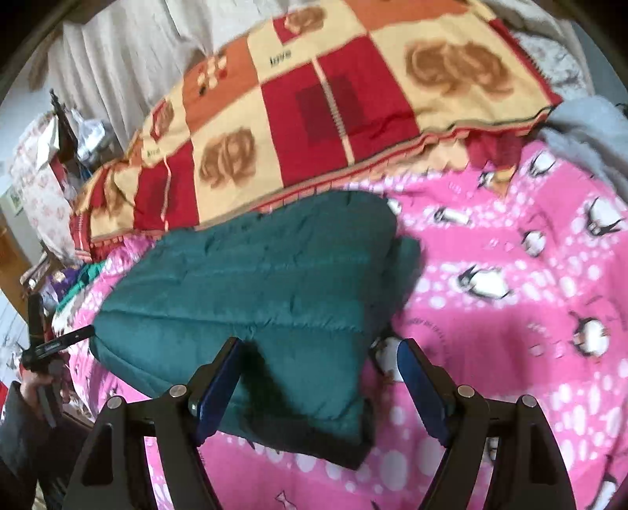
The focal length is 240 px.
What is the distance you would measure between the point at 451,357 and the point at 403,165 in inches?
12.57

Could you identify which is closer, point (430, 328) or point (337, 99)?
point (430, 328)

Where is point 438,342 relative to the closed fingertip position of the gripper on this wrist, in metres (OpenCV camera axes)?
(0.085, 0.009, 0.025)

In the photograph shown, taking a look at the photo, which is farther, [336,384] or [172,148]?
[172,148]

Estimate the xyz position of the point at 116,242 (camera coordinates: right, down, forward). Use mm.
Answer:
(-634, -114, 566)

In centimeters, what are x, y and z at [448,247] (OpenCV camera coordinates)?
(14.3, -3.4, 23.7)

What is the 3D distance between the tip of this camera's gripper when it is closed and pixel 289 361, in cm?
2.2

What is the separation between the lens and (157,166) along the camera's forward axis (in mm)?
602

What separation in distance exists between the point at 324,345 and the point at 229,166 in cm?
51.4

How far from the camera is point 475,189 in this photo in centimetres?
29.8

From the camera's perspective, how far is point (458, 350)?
144 millimetres

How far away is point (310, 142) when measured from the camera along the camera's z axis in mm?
403

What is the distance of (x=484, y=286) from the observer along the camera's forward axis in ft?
0.589

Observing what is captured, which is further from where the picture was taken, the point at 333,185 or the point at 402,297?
the point at 333,185

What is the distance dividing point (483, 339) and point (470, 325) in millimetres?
16

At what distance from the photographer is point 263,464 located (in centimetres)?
13.1

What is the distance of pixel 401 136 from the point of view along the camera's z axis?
1.092 feet

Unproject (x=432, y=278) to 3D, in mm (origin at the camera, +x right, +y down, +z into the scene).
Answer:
(106, 0, 205)

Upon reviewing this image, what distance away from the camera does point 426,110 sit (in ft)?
0.985

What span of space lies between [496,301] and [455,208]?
0.184 metres

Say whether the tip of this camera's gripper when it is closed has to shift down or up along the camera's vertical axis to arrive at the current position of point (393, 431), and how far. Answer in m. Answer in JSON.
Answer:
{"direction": "down", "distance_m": 0.055}

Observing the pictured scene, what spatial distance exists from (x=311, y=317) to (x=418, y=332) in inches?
3.55

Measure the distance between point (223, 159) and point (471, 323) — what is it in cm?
57.1

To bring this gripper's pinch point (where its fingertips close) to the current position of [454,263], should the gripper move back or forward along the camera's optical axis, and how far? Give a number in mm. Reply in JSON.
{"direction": "forward", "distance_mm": 85}

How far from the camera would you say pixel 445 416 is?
64 millimetres

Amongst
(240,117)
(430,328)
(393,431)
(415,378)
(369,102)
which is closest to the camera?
(415,378)

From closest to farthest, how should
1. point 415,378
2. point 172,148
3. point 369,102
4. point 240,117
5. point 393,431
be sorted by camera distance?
point 415,378
point 393,431
point 369,102
point 240,117
point 172,148
